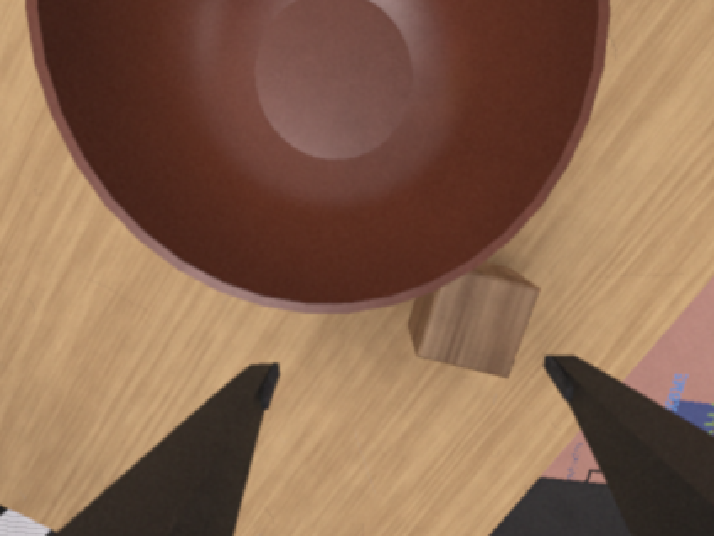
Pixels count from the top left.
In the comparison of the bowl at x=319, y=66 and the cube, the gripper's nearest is the cube.
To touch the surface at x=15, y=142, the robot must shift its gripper 155 millimeters left, 66 millimeters up and 57 millimeters forward.
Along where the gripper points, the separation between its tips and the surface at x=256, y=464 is 40 millimeters.
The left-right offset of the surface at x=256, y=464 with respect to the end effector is 68 millimeters left.
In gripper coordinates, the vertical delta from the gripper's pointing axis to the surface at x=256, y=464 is 81 millimeters down.
